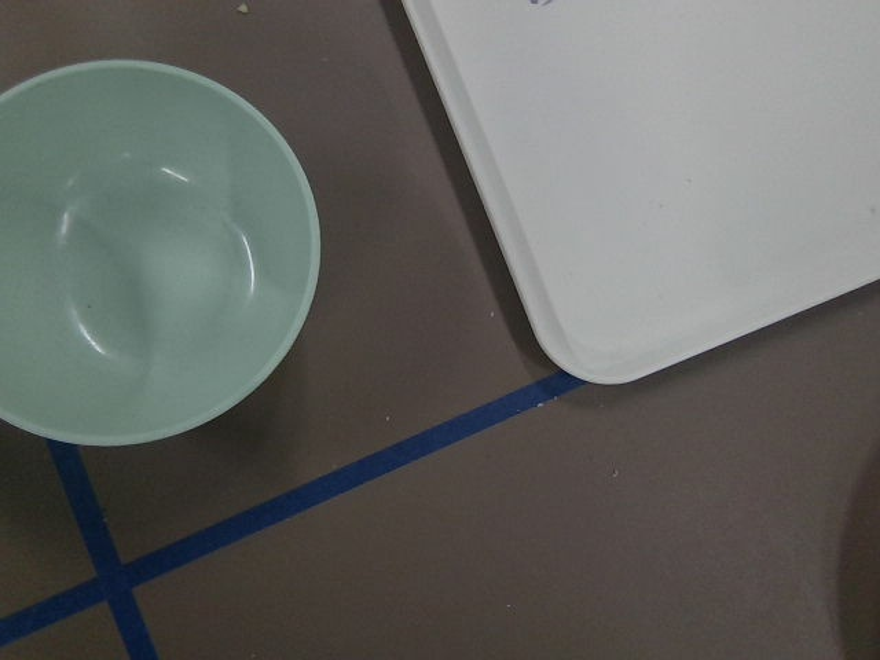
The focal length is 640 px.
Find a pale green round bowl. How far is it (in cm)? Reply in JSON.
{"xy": [139, 246], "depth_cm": 25.7}
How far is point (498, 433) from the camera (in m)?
0.279
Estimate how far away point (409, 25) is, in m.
0.295
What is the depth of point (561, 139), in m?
0.297
